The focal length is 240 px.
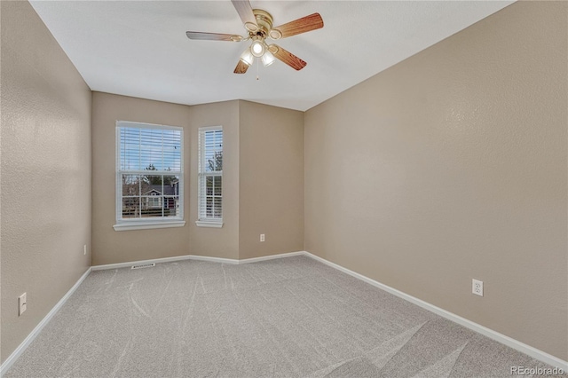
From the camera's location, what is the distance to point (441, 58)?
2312mm

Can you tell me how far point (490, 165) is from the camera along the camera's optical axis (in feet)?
6.47

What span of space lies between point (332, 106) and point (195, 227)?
9.73 ft

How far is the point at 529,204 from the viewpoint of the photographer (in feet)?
5.81

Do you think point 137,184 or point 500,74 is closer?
point 500,74

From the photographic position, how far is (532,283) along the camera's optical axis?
1759 mm

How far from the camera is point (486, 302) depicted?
200 centimetres

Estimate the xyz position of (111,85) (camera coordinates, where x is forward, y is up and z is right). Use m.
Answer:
(3.32, 1.40, -2.34)

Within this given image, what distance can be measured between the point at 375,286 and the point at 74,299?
3.38 m

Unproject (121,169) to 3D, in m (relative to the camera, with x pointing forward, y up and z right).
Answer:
(3.72, 0.30, -2.48)

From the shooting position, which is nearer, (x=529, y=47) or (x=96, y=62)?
(x=529, y=47)

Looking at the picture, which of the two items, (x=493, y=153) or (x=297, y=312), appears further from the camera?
(x=297, y=312)

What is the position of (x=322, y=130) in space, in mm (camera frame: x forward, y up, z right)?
(3994, 950, 631)

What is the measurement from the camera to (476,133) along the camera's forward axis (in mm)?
2061

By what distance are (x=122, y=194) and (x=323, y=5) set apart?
3.65 m

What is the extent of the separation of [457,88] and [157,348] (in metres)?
3.29

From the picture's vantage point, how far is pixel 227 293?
281 cm

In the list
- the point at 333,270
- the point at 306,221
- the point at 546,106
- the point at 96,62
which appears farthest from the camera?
the point at 306,221

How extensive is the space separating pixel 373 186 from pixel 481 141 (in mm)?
1219

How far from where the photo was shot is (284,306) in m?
2.49

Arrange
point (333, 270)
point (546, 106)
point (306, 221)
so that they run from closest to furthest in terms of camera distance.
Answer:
point (546, 106) → point (333, 270) → point (306, 221)

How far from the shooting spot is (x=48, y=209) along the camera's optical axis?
2.19 metres

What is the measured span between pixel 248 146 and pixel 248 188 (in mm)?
678
